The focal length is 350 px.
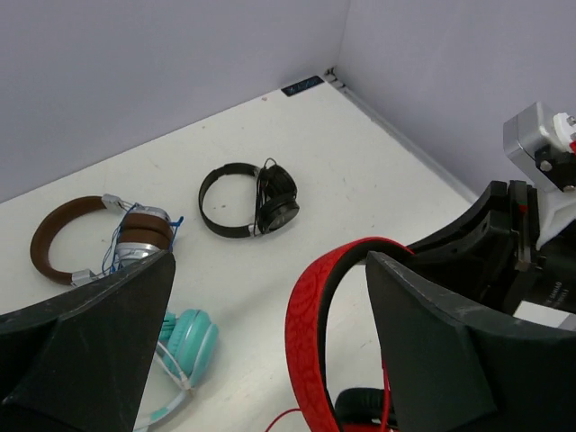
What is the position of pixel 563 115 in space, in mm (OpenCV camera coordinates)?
(160, -59, 197)

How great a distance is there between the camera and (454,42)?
2.033ft

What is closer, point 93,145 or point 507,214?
point 507,214

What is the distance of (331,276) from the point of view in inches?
9.57

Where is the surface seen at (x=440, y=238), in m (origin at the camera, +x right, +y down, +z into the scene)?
(0.131, 0.015, 0.290)

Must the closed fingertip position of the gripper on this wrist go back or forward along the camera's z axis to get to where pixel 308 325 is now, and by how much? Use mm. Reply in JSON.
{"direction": "forward", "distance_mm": 82}

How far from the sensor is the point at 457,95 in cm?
66.0

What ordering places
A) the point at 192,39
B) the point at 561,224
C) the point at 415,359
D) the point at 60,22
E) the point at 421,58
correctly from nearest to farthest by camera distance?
the point at 415,359 < the point at 561,224 < the point at 60,22 < the point at 192,39 < the point at 421,58

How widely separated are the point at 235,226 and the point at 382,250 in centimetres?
35.9

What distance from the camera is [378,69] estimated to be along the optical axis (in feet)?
2.580

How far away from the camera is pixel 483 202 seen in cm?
25.9

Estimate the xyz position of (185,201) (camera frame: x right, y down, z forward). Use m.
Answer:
(-0.171, -0.033, 0.635)

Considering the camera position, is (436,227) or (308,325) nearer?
(308,325)

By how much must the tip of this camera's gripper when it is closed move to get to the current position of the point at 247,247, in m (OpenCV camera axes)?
(-0.050, 0.030, 0.444)

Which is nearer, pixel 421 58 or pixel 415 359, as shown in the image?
pixel 415 359

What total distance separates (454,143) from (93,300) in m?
0.760

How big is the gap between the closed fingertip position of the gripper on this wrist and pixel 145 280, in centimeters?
5.0

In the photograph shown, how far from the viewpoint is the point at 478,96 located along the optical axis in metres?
0.629

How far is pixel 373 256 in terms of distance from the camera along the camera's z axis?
13.9 cm

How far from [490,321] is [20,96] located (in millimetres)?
646

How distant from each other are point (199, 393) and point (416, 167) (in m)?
0.562

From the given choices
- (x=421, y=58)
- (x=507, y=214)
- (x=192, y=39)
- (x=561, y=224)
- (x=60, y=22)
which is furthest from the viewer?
(x=421, y=58)

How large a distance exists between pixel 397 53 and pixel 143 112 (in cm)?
52.1

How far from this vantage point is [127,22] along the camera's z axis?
52.8cm

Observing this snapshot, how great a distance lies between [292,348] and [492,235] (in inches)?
6.03

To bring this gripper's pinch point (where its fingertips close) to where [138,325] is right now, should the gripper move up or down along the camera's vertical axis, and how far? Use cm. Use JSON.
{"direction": "down", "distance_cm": 1.8}

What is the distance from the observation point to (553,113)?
0.202m
